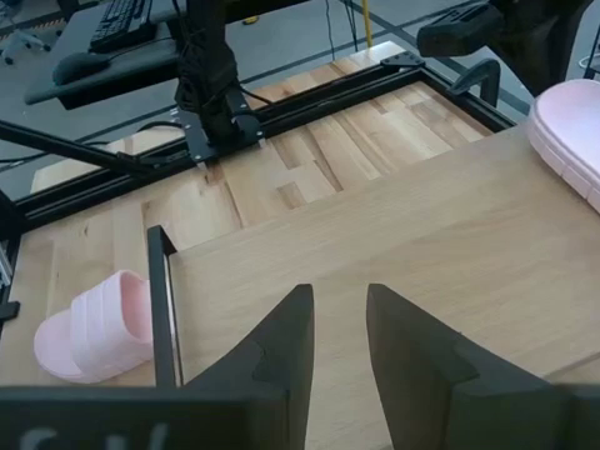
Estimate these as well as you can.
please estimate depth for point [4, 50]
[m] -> Approximately 4.24m.
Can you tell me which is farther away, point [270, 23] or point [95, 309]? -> I think point [270, 23].
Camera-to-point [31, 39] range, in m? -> The depth is 4.13m.
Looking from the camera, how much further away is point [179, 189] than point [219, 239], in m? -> Roughly 0.32m farther from the camera.
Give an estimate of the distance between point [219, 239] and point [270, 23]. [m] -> Roughly 3.49m.
